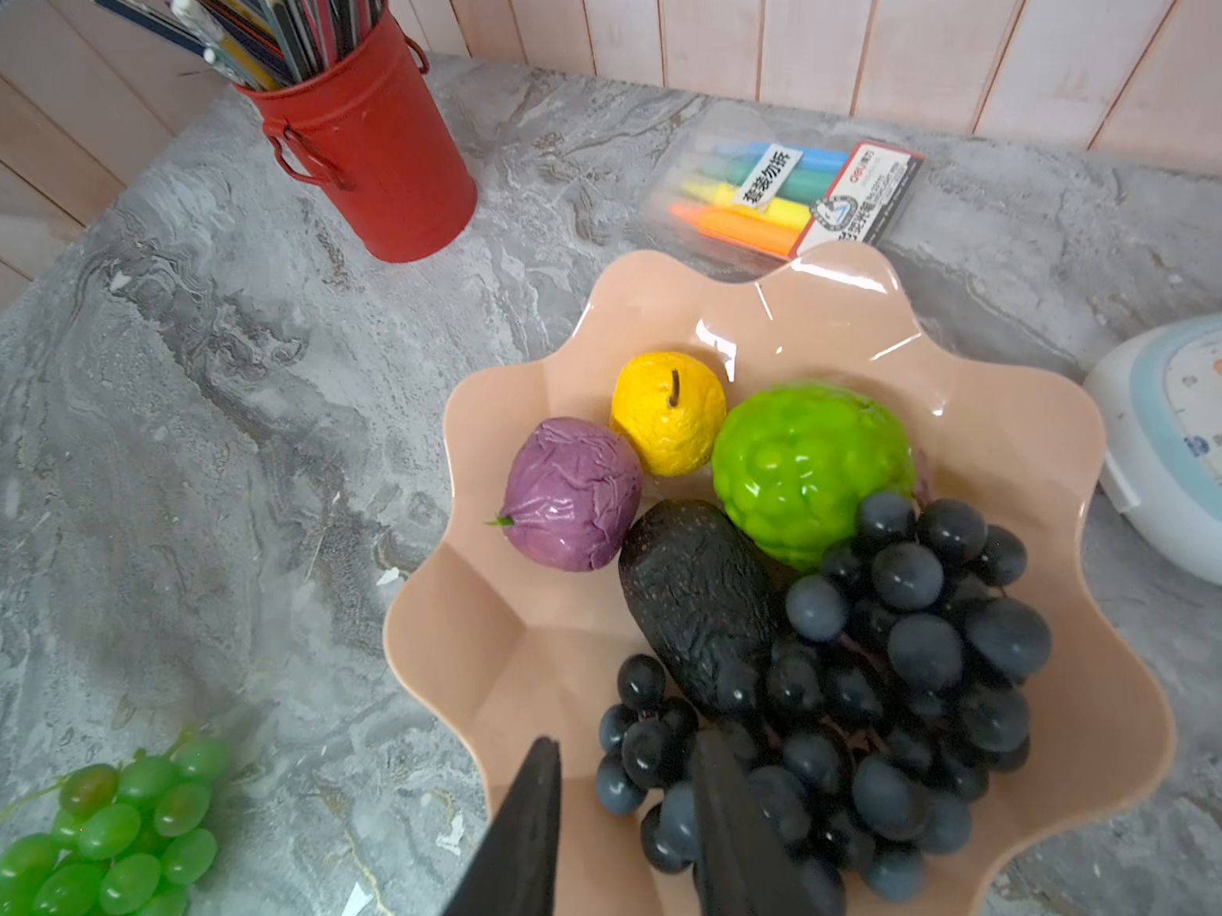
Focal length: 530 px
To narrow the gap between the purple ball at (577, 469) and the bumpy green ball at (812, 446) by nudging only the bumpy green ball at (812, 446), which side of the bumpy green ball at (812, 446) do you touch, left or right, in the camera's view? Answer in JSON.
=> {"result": "right"}
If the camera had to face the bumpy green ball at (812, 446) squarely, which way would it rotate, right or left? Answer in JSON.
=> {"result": "right"}
